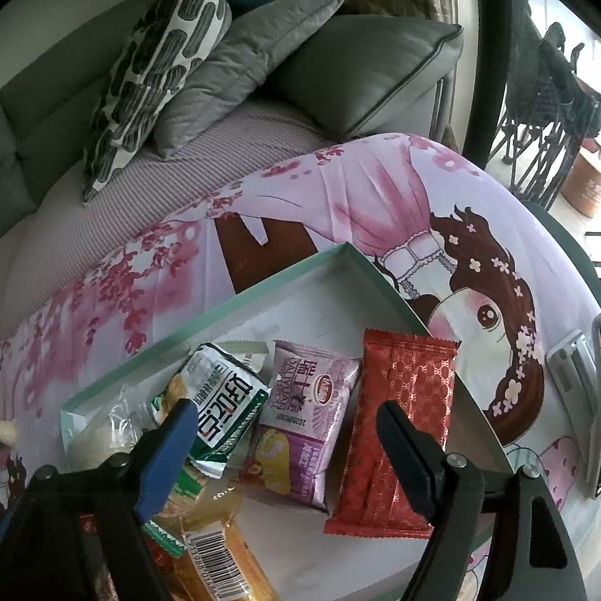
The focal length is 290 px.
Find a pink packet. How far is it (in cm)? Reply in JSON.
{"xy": [301, 418], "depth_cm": 14.8}
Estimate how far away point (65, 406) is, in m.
0.185
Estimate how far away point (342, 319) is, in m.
0.204
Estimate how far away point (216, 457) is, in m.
0.146
